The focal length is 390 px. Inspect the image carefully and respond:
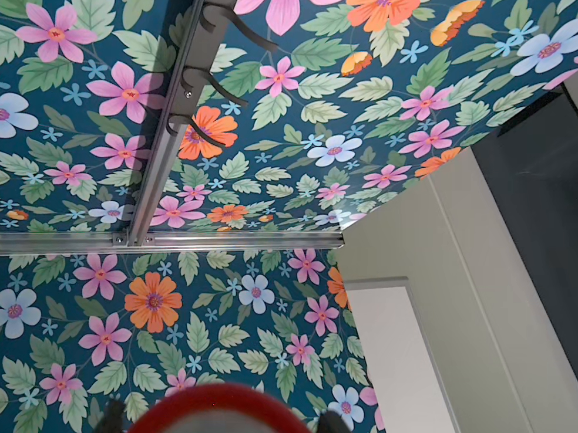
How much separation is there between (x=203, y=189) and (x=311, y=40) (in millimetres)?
347

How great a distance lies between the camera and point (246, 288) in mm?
917

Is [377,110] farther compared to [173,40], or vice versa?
[377,110]

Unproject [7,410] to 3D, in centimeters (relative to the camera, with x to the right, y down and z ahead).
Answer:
(-49.6, 32.2, 63.1)

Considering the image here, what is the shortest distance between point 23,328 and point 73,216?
8.70 inches

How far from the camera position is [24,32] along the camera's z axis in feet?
1.150

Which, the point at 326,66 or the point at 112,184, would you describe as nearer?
the point at 326,66

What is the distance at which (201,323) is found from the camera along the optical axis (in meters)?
0.840

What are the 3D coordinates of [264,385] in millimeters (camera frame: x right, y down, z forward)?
(-59, 336, 848)

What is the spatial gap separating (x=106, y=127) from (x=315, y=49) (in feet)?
0.944

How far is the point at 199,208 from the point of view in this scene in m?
0.771

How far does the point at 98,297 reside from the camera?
76.6 centimetres

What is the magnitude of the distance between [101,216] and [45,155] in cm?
22.5

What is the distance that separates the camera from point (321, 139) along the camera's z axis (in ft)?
2.079

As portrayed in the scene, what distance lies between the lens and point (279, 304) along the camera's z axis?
3.078 feet

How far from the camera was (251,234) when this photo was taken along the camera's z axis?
3.077ft

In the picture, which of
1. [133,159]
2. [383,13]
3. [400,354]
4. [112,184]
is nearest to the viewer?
[383,13]

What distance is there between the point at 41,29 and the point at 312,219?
0.677m

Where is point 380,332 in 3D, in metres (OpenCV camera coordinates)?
(0.235, 0.292, 1.120)

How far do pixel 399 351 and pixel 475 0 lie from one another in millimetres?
879

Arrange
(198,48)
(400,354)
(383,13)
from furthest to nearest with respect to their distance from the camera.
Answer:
(400,354) → (383,13) → (198,48)

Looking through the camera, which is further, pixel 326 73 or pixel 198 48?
pixel 326 73

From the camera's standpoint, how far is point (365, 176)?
0.782m
